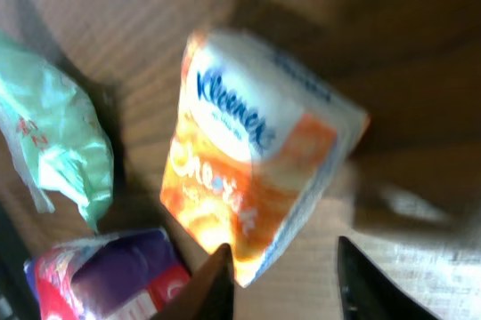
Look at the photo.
From the wrist camera's point of view, how high or low is the pale green packet relative to the gripper's aim? Use centimetres. Answer: up 3.0 centimeters
Which direction, left or right, aligns the end effector with the pale green packet? Answer: left
Would the hand remain short of the pale green packet following a 18 centimeters forward move along its axis? (yes/no) Answer: no
